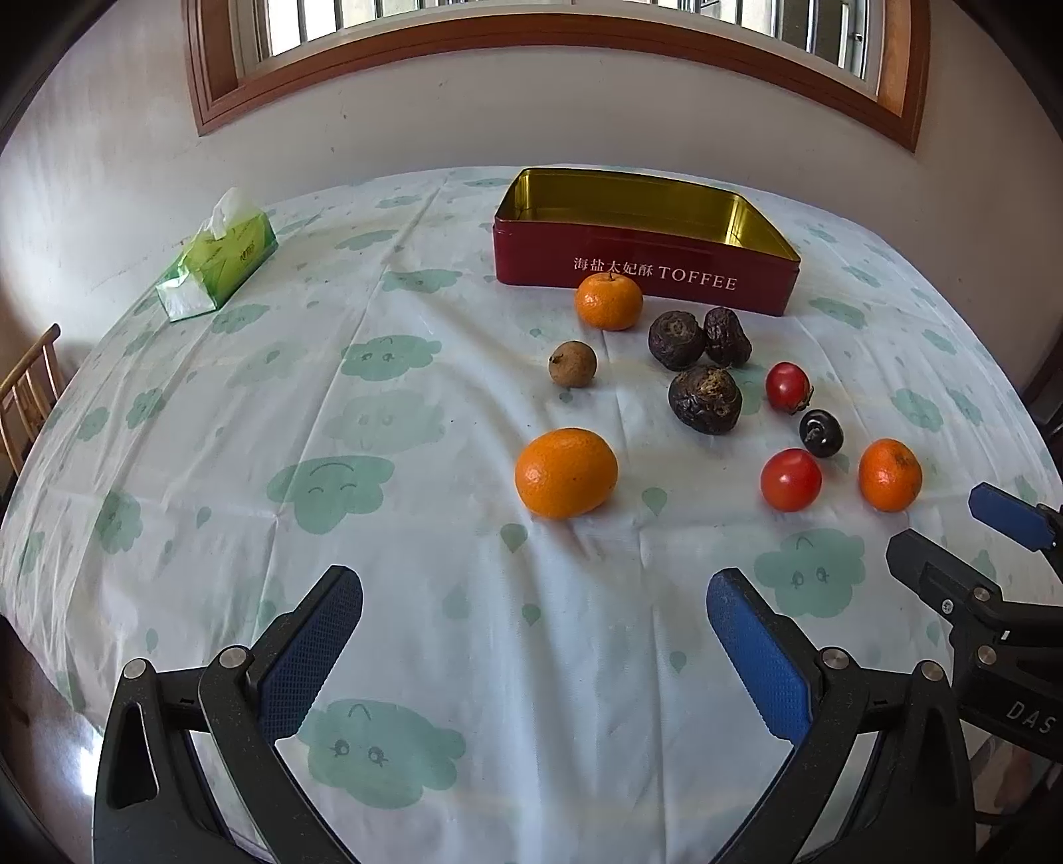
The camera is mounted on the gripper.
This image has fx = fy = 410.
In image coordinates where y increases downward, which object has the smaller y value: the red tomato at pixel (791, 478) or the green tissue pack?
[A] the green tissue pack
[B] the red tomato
A
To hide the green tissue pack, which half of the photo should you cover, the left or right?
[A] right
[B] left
B
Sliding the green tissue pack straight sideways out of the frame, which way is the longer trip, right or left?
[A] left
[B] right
B
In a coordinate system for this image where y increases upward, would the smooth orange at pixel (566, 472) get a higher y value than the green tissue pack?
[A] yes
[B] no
B
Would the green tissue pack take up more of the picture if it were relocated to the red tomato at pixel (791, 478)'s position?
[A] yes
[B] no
A
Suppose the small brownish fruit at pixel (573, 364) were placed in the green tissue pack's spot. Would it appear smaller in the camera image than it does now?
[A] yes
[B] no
A
